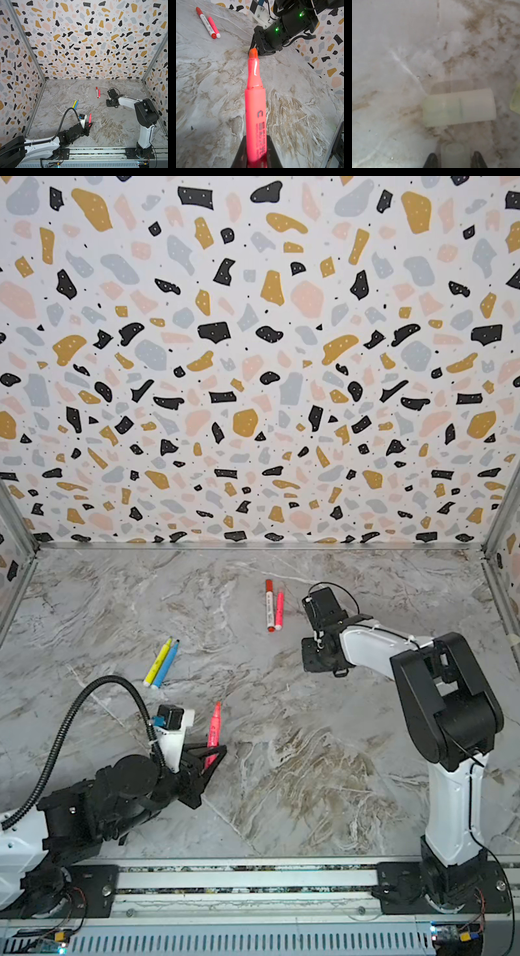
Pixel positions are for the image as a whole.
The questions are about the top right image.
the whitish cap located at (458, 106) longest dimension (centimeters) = 4.1
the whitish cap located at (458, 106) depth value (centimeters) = 9.7
